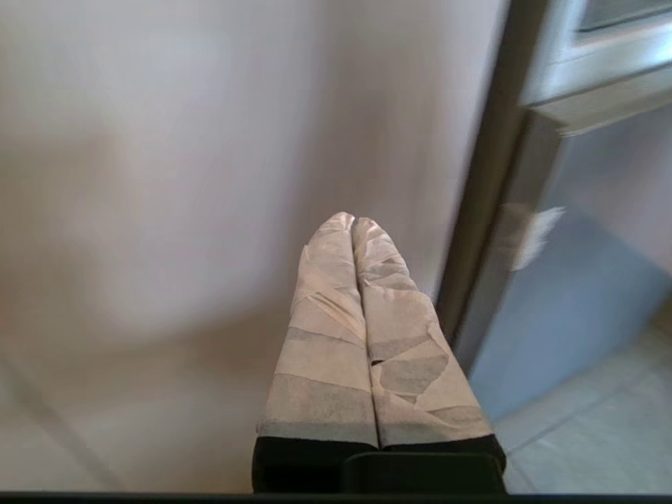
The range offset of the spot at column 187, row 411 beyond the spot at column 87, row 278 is 7.8 inches.
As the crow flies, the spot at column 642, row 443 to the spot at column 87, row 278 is 45.8 inches.
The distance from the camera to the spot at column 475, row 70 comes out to 17.7 inches.
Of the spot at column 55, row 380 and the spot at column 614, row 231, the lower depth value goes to the spot at column 55, row 380.
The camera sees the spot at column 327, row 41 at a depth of 13.9 inches.
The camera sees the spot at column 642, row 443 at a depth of 40.6 inches.
